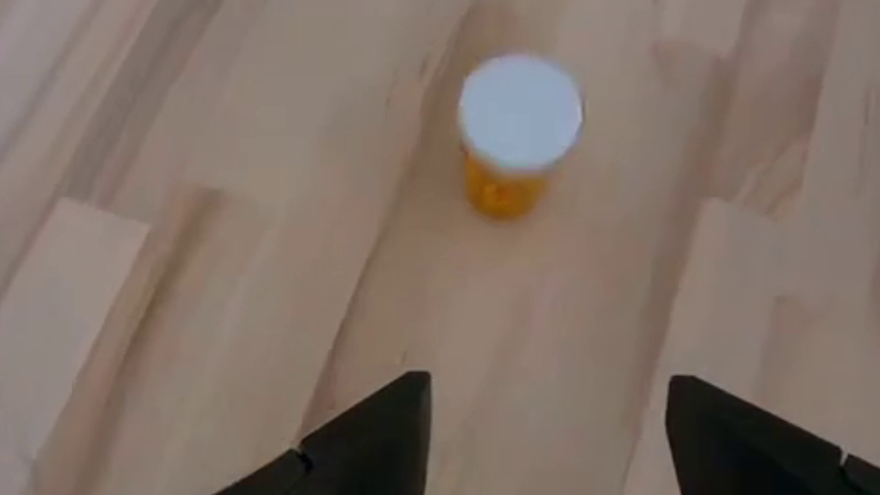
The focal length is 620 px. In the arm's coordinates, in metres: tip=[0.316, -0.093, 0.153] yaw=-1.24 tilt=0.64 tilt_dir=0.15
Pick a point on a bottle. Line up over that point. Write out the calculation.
Bottle: at (518, 129)
Where the gripper would land: (479, 449)
Gap right in the image ≈ 0.006 m
Gap up in the image ≈ 0.109 m
Image right, in the arm's axes = (cos(yaw), sin(yaw)) = (cos(-1.24), sin(-1.24)) = (0.325, -0.946)
Image up, in the arm's axes = (-sin(yaw), cos(yaw)) = (0.946, 0.325)
Move = gap right * image right + gap up * image up = 0.006 * (0.325, -0.946) + 0.109 * (0.946, 0.325) = (0.105, 0.030) m
New position = tip + move = (0.316, -0.093) + (0.105, 0.030) = (0.421, -0.063) m
Distance to move = sqrt(0.105^2 + 0.030^2) = 0.109 m
Lined up before the move (within 0.02 m)? 0.109 >= 0.02, so no
